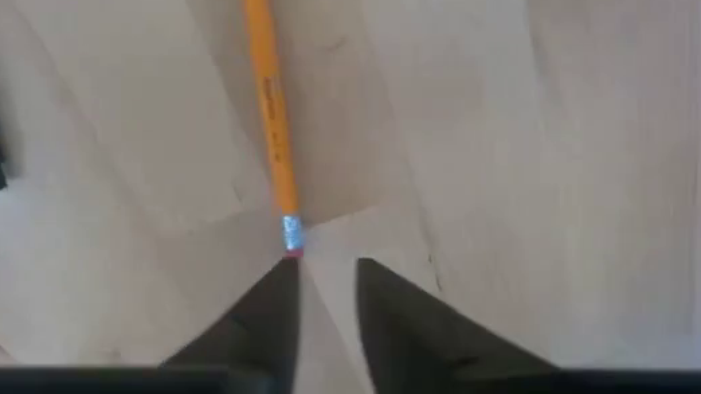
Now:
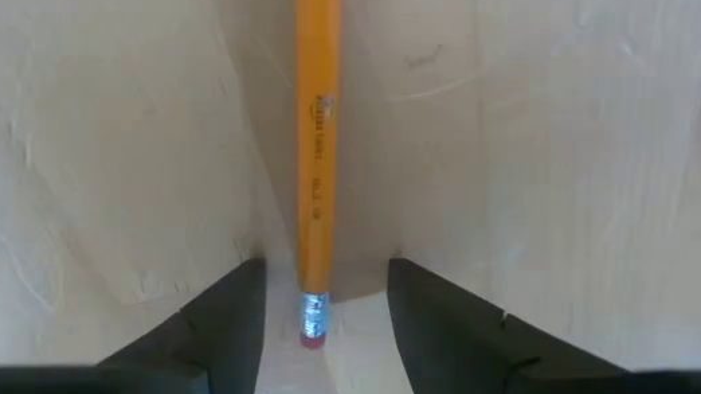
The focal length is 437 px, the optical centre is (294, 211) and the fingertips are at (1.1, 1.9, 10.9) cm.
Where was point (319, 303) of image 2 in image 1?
[292, 223]
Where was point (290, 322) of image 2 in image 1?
[279, 241]
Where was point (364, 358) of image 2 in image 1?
[335, 267]
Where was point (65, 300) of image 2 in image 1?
[133, 238]
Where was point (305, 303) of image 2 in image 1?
[284, 224]
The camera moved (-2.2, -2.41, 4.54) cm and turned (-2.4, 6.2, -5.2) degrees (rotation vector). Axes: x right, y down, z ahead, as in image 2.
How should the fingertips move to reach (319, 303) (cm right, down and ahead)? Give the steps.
In image 1: (292, 223)
Lens distortion: small
Without the rotation = (292, 223) rotated by (2.4, -6.2, 5.2) degrees = (244, 202)
Parallax in y = 202 − 303 = -101 px
Pixels from centre = 202 − 211 = -9 px
Depth = (focal length × move down − pixels from centre × move ahead) ÷ parallax = (437 × (-2.41) − (-9) × 4.54) ÷ (-101) = (-1053.17 − (-40.86)) ÷ (-101) = -1012.31 ÷ (-101) = 10.0 cm
Right of the camera = (x − centre x) × depth ÷ focal length = (319 − 294) × 10.0 ÷ 437 = 0.6 cm
Down from the camera = (y − centre y) × depth ÷ focal length = (303 − 211) × 10.0 ÷ 437 = 2.1 cm
From the fingertips = (right, down, depth) − fingertips = (0.6, 2.1, 10.0) − (1.1, 1.9, 10.9) = (-0.5, 0.2, -0.9) cm
Would closing now pinch that exact spot? yes
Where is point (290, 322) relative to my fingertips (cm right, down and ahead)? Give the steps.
In image 1: (279, 241)
Lens distortion: small
Without the rotation = (279, 241) rotated by (2.4, -6.2, 5.2) degrees = (230, 219)
Parallax in y = 219 − 322 = -103 px
Pixels from centre = 219 − 211 = 8 px
Depth = (focal length × move down − pixels from centre × move ahead) ÷ parallax = (437 × (-2.41) − 8 × 4.54) ÷ (-103) = (-1053.17 − 36.32) ÷ (-103) = -1089.49 ÷ (-103) = 10.6 cm
Right of the camera = (x − centre x) × depth ÷ focal length = (290 − 294) × 10.6 ÷ 437 = -0.1 cm
Down from the camera = (y − centre y) × depth ÷ focal length = (322 − 211) × 10.6 ÷ 437 = 2.7 cm
From the fingertips = (right, down, depth) − fingertips = (-0.1, 2.7, 10.6) − (1.1, 1.9, 10.9) = (-1.2, 0.8, -0.3) cm
Would closing now pinch that exact spot? yes
